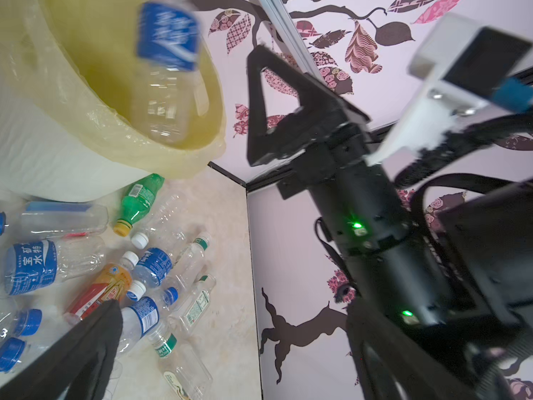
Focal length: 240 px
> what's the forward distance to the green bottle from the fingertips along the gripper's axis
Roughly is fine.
14 inches
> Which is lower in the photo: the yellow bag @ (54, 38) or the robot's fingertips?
the robot's fingertips
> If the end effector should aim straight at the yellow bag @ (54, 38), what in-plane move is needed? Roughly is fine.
6 inches left and 4 inches up
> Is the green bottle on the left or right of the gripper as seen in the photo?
left
